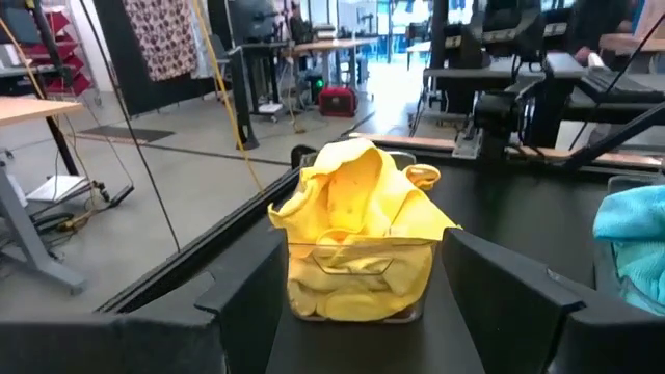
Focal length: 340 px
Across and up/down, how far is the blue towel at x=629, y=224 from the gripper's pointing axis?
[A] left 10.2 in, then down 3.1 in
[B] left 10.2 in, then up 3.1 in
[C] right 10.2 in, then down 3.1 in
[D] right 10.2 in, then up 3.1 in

[C] right 10.2 in, then down 3.1 in

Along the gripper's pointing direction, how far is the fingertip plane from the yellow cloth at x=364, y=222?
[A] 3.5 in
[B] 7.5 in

[B] 7.5 in

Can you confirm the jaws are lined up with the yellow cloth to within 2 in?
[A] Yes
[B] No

[B] No

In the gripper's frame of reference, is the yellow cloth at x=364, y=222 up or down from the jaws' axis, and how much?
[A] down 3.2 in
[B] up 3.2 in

[A] down 3.2 in

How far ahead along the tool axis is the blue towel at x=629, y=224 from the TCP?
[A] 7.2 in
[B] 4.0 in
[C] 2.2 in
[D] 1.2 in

[A] 7.2 in

